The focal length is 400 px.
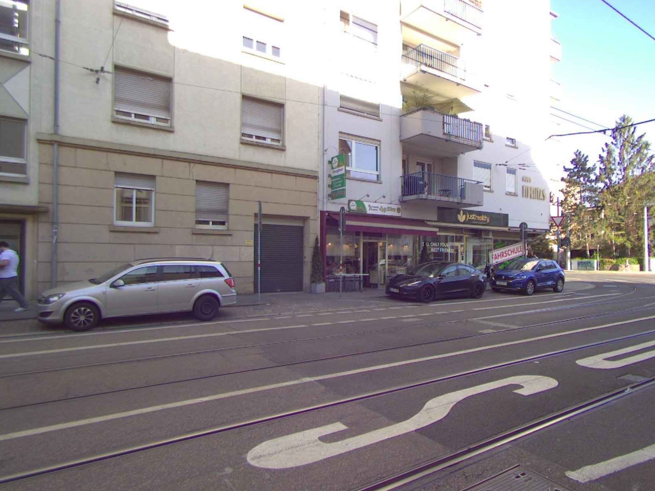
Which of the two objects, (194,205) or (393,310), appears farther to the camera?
(194,205)

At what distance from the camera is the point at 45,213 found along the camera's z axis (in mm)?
11771

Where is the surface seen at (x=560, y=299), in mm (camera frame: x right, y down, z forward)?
(7813, 1752, 13384)

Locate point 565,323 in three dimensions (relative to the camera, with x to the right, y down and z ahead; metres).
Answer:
(5.22, 1.64, 8.75)

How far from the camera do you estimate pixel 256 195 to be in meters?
15.2

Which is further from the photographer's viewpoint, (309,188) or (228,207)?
(309,188)

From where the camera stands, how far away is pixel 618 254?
5774 cm

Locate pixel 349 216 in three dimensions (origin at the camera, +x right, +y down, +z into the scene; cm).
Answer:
(95, -119, 1716)

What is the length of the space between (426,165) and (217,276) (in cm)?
1527

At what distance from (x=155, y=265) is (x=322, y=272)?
7.90 metres

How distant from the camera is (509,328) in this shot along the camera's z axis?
26.7ft

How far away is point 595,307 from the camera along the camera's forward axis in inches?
447

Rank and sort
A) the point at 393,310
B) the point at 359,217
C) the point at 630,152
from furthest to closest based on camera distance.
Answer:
1. the point at 630,152
2. the point at 359,217
3. the point at 393,310

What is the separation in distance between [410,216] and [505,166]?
8.31m

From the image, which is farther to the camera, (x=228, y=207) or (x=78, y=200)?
(x=228, y=207)

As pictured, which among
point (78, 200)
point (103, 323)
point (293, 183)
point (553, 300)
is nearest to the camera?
point (103, 323)

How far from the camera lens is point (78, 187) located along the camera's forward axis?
12220 mm

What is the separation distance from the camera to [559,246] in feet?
226

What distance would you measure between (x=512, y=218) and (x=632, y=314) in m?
14.9

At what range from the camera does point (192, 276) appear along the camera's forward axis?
10.2 metres

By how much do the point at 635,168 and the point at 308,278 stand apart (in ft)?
183

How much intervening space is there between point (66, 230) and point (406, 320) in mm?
10115

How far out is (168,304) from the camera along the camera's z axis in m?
9.90
